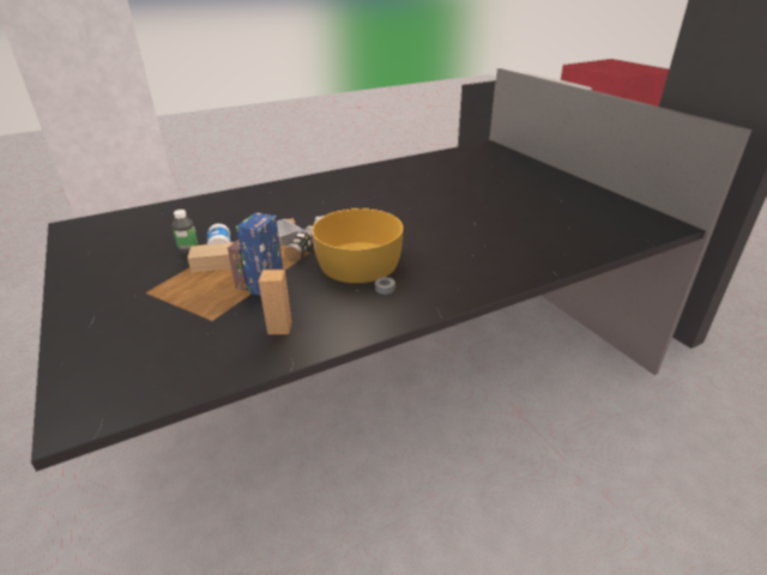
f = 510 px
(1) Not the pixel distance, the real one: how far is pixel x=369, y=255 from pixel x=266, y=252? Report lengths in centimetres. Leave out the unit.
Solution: 26.1
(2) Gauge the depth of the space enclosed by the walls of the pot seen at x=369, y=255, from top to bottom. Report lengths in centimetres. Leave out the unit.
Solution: 10.5
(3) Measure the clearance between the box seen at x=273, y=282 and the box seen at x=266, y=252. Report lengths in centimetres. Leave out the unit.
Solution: 11.2
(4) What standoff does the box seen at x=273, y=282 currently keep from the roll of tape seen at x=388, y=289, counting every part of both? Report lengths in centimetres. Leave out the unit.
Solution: 24.3
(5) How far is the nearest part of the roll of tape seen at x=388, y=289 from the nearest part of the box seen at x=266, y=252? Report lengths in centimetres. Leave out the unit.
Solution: 24.9
